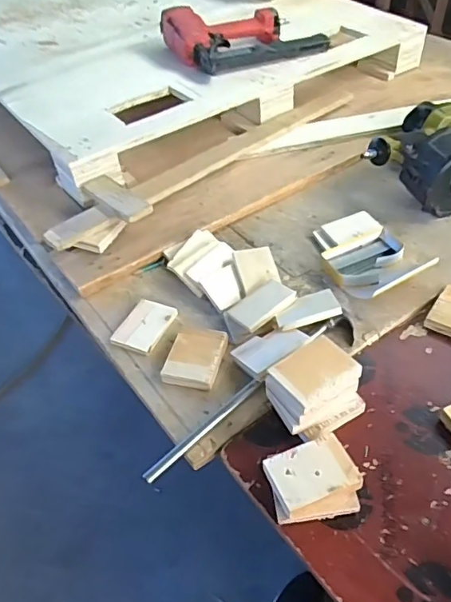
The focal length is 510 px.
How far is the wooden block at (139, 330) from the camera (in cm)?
77.1
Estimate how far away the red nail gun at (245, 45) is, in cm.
112.5
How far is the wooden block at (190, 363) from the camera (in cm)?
72.3
